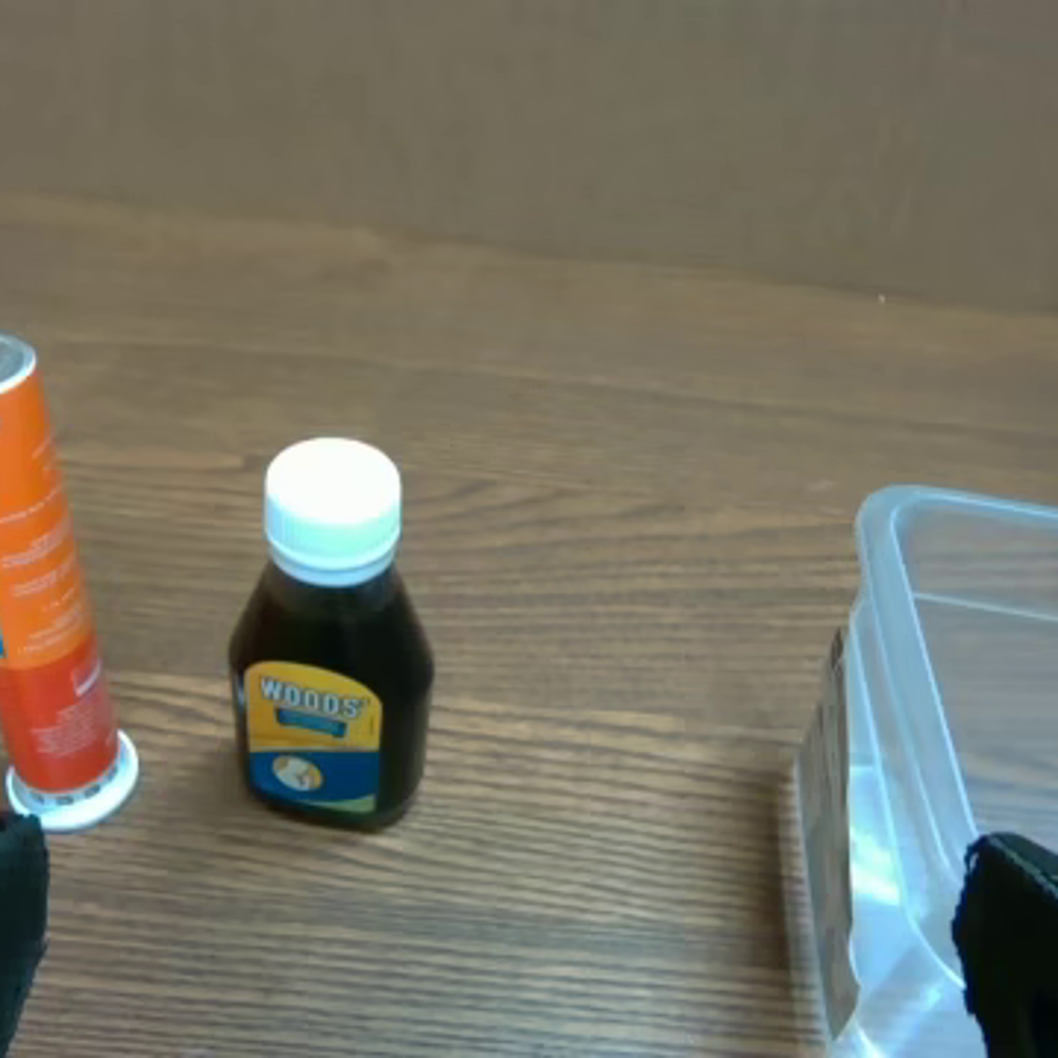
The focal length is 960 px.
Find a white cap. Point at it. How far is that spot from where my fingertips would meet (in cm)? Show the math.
Where the fingertips would meet: pixel (489, 869), depth ≈ 9.5 cm
White cap: pixel (330, 471), depth ≈ 20.8 cm
Ahead = object depth − fingertip depth = 20.8 − 9.5 = 11.3 cm
Right of the fingertips ≈ -3.6 cm
Down from the fingertips ≈ -4.7 cm
Total distance = √(ahead² + right² + down²) = √(11.3² + (-3.6)² + (-4.7)²) = 12.8 cm
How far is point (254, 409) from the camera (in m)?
0.42
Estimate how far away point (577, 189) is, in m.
0.57
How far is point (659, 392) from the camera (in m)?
0.47
